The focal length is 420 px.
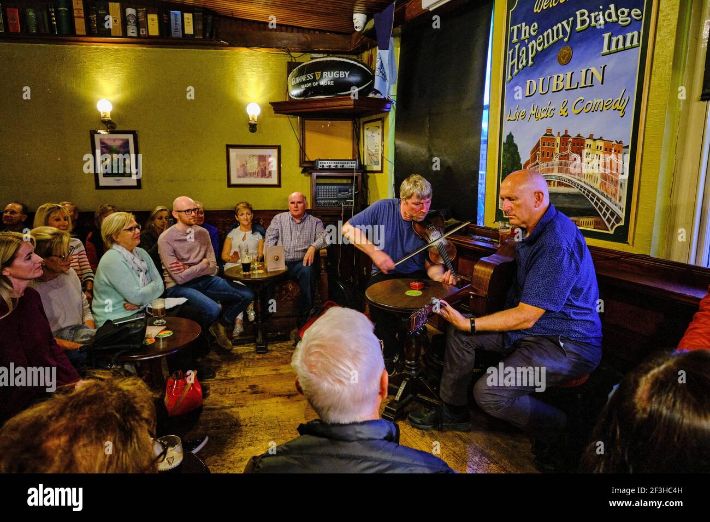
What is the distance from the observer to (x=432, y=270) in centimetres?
348

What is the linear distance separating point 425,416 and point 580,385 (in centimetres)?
101

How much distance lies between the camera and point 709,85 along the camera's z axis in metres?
2.22

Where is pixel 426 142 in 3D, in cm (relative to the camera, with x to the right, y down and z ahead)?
(81, -134, 471)

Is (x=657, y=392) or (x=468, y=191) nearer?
(x=657, y=392)

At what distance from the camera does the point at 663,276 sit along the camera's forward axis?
2436 mm

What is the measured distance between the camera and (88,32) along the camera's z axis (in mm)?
5516

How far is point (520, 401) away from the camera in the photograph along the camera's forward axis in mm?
2330

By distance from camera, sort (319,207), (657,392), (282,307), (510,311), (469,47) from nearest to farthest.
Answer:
(657,392) → (510,311) → (469,47) → (282,307) → (319,207)

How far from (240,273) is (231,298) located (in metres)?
0.32

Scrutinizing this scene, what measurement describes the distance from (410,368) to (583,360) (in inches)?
48.5

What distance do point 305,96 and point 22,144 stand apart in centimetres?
448

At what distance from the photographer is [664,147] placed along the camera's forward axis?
2.46 metres

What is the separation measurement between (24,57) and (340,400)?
6869 millimetres

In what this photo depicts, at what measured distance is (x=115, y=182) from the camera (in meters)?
5.93

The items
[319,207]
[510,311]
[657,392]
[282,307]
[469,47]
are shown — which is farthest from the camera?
[319,207]

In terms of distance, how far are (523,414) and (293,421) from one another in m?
1.54

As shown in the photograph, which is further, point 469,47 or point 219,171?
point 219,171

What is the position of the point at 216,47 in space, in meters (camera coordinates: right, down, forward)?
(-1.95, -3.00, 5.84)

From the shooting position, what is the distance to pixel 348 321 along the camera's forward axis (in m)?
1.25

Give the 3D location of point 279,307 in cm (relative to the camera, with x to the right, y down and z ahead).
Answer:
(-88, 55, 489)
